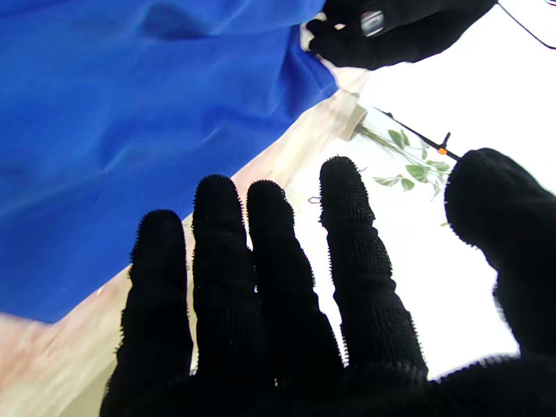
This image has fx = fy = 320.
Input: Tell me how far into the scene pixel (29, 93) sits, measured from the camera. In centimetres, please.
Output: ~12 centimetres
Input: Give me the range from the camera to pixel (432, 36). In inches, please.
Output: ~9 inches
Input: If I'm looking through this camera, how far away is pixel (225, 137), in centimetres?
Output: ~25 centimetres
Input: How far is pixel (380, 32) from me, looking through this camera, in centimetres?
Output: ~23 centimetres
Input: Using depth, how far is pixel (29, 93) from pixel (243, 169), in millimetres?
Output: ~304 millimetres
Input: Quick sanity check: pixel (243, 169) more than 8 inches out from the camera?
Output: Yes
